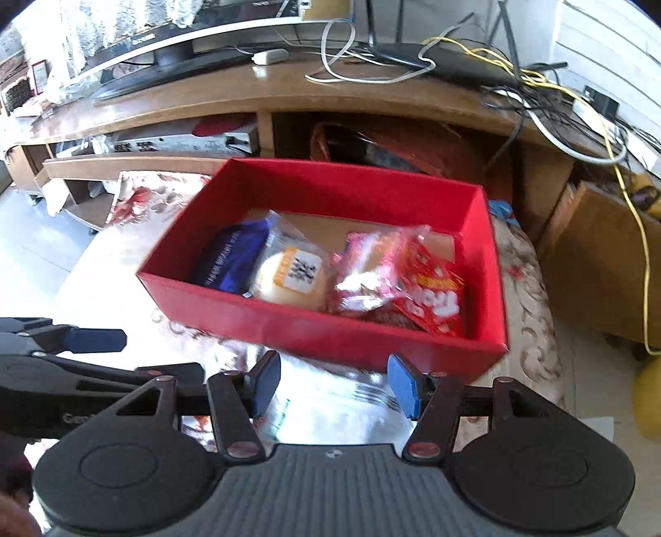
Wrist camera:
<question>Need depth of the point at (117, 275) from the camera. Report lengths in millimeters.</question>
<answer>295 mm</answer>
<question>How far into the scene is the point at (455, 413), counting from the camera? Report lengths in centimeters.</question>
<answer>7.0 cm</answer>
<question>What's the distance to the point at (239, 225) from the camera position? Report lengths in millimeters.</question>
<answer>298 mm</answer>
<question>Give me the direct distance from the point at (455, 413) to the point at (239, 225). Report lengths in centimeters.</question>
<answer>27.8 cm</answer>
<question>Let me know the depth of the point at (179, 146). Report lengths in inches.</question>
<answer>15.7 in</answer>
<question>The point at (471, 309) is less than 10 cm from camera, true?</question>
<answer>nope</answer>
